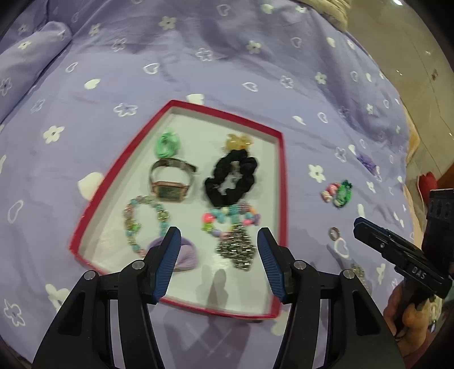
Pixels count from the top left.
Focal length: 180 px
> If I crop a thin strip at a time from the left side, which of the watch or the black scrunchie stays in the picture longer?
the black scrunchie
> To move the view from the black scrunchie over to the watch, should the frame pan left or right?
left
